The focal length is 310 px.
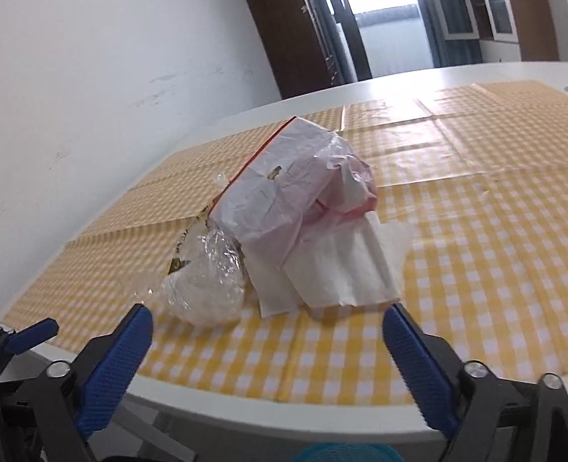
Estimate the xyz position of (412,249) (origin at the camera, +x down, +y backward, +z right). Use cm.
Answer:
(1.6, -26.1, 11.5)

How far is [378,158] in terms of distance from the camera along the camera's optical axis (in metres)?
0.442

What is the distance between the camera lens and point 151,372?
227 millimetres

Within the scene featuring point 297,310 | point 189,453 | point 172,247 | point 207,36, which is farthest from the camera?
point 207,36

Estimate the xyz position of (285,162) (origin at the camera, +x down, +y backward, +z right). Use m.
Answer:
(-0.056, -0.252, 0.001)

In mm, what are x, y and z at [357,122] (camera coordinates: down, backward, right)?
(-230, -619, 159)

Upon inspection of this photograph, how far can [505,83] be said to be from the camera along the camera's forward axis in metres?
0.606

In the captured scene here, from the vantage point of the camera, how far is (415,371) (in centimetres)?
8.5

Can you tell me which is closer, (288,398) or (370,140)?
(288,398)

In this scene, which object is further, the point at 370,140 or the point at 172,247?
the point at 370,140

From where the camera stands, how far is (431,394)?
73 mm

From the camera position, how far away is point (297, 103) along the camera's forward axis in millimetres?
1017

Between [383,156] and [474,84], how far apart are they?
0.522 meters

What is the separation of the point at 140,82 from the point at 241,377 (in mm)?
1148

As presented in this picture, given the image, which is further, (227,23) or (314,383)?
(227,23)

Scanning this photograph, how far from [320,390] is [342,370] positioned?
2.0 cm

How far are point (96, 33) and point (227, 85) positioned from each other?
0.915 m

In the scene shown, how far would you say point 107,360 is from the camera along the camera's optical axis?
7.5 cm

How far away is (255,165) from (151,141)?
3.015 ft

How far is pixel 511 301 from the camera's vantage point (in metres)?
0.175

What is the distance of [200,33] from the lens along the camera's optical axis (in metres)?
1.377

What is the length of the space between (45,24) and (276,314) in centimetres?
105.4

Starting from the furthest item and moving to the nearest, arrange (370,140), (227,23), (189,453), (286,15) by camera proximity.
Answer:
1. (286,15)
2. (227,23)
3. (189,453)
4. (370,140)
